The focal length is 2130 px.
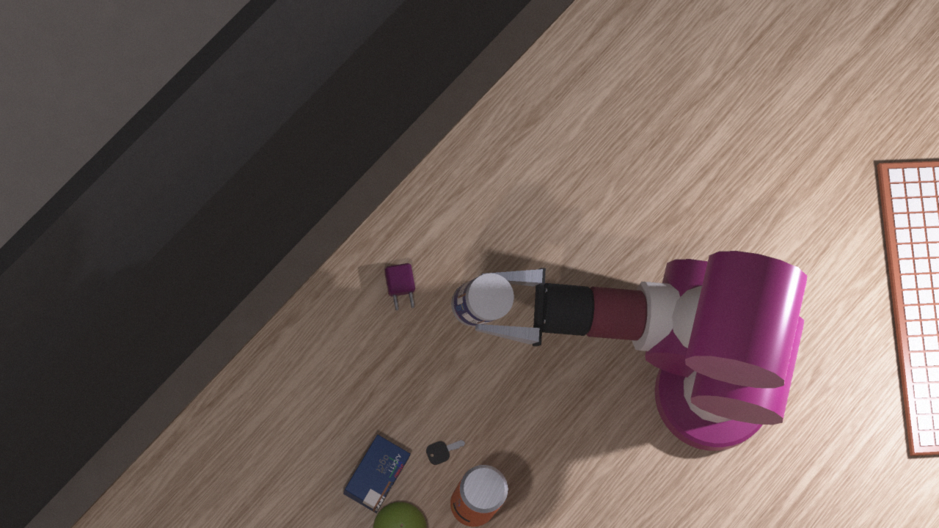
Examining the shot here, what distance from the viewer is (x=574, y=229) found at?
254.5 cm

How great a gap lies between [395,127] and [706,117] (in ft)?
2.73

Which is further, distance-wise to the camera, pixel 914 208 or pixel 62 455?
pixel 62 455

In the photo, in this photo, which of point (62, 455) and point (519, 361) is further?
point (62, 455)

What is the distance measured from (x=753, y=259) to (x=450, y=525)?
0.54 m

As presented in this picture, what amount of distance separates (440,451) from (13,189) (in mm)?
1155

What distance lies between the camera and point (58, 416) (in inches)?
111.22

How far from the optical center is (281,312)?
8.163 ft

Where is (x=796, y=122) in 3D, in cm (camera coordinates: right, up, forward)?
(40.0, 17.4, 260.3)

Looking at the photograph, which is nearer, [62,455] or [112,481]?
[62,455]

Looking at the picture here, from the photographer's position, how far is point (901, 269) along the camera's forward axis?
2552 mm

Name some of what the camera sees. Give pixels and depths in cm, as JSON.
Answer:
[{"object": "can", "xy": [478, 496], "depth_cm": 232.2}, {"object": "bottle", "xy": [482, 300], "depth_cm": 230.0}]

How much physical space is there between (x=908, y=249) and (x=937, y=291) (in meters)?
0.06

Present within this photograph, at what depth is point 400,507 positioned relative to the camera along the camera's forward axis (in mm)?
2398

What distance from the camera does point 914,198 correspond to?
2579 millimetres

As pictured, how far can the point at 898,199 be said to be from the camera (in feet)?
8.44

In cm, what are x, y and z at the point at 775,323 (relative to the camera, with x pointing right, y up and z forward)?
(30.3, -5.9, 211.2)

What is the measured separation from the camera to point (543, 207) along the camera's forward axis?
254.8cm
